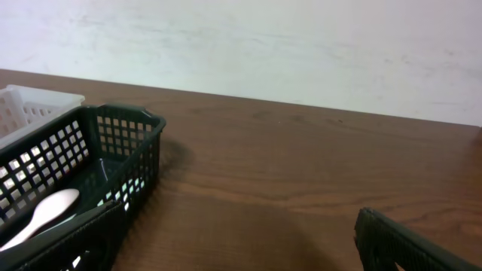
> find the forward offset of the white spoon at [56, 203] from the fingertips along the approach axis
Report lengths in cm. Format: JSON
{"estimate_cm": 14.9}
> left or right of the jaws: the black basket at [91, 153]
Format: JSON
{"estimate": "left"}
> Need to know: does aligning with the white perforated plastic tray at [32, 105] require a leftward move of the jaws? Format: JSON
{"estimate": true}
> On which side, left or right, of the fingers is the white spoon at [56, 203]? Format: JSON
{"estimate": "left"}
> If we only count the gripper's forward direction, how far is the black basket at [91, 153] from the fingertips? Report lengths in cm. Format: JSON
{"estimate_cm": 23.5}
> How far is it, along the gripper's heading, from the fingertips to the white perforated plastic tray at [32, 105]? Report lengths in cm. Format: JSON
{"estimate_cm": 26.3}
